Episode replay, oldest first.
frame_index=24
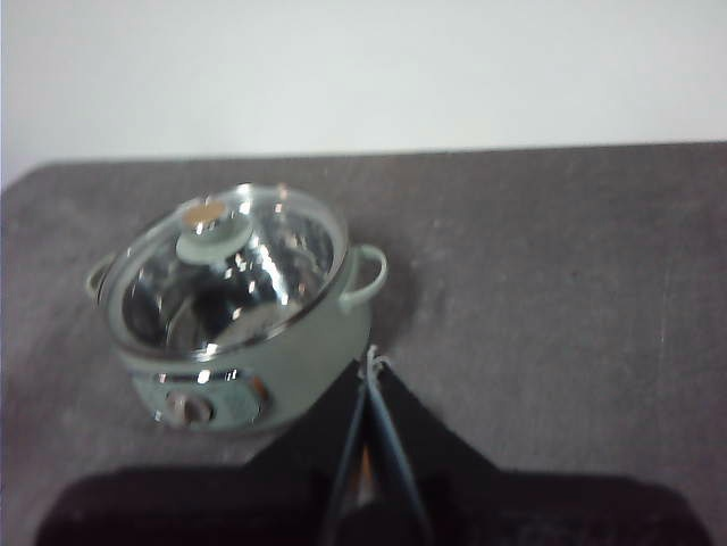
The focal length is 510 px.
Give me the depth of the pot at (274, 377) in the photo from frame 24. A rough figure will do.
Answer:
42 cm.
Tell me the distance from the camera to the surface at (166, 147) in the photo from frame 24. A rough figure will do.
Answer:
94 cm.
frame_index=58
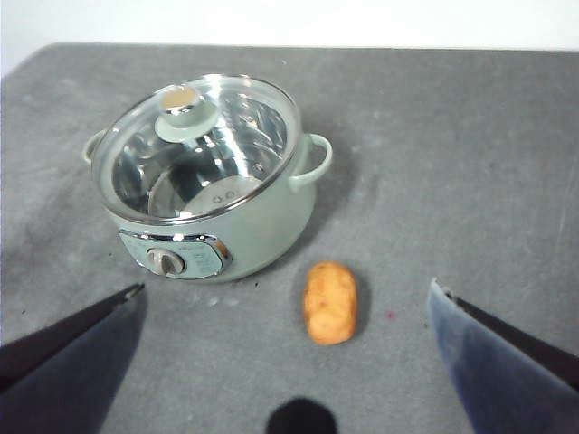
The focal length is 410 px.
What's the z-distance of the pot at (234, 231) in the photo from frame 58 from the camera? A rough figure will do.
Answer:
41 cm.
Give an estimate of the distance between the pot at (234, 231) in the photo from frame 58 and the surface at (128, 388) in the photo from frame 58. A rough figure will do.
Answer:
20 cm.
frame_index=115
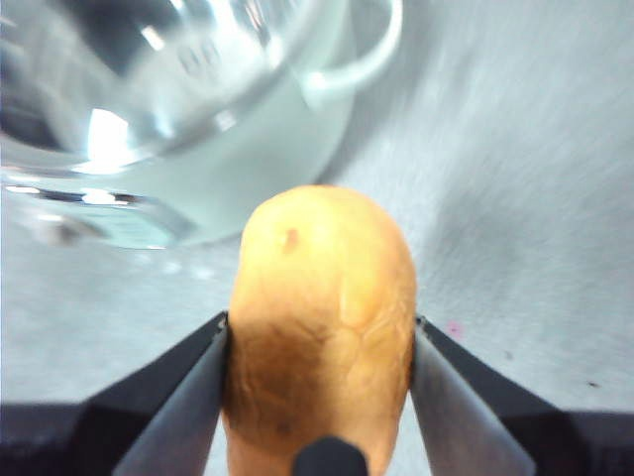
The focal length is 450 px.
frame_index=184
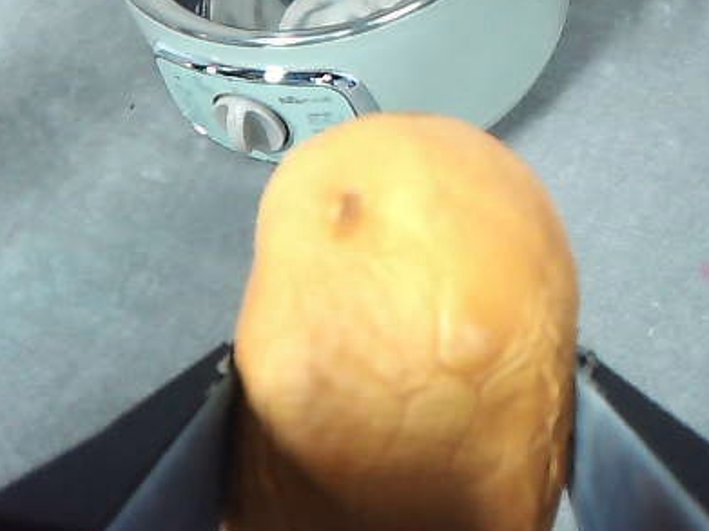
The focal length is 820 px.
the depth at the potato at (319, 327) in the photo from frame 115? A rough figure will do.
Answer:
10 cm.
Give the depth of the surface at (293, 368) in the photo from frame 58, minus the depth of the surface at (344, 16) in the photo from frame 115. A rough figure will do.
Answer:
20 cm.
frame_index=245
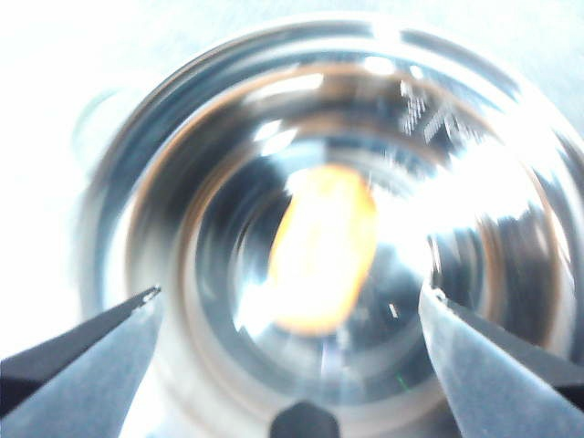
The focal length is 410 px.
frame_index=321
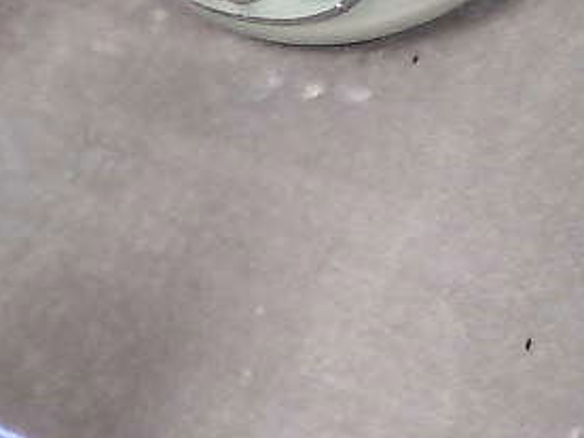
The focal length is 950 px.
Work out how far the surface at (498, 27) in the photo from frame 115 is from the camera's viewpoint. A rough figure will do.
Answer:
34 cm.
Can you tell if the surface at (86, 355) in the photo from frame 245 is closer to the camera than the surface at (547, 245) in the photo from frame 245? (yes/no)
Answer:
Yes.
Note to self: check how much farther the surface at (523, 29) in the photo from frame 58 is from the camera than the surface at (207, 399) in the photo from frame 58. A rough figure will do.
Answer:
24 cm.
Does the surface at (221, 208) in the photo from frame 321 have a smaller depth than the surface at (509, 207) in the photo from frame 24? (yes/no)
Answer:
Yes.
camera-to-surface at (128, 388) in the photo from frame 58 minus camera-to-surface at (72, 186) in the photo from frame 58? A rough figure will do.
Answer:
-21 cm.
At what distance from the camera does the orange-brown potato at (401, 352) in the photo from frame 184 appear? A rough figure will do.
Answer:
10 cm.
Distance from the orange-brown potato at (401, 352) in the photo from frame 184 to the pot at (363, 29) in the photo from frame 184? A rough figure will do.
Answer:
28 cm.
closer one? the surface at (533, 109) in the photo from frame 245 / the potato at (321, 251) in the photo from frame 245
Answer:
The surface at (533, 109) in the photo from frame 245.
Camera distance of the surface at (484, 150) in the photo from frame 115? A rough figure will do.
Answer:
32 cm.
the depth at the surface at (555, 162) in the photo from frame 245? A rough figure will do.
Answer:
18 cm.
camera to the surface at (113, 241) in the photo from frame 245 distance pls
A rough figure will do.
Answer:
19 cm.
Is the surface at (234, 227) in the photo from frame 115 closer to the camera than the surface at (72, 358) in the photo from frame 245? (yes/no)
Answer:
No.
